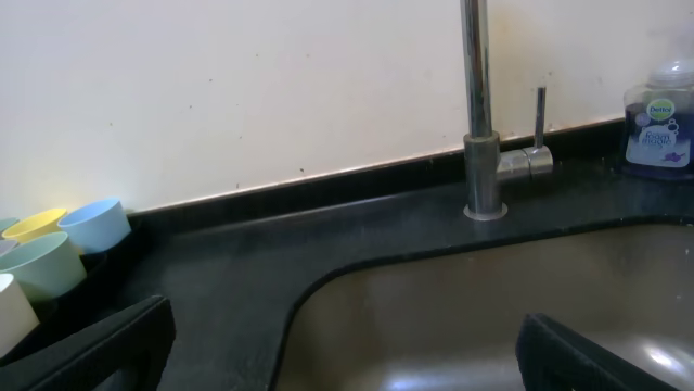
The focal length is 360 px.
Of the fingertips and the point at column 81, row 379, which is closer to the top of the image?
The fingertips are closer to the top edge than the point at column 81, row 379.
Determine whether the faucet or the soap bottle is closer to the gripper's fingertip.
Go with the faucet.
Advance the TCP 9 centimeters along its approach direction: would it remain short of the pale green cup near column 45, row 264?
yes
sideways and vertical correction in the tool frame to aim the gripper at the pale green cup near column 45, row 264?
To center the pale green cup near column 45, row 264 on the tool axis, the gripper moves 33.5 centimeters left and 17.1 centimeters down.
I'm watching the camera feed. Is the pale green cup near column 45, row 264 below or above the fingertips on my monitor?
In the image, the pale green cup near column 45, row 264 is above the fingertips.
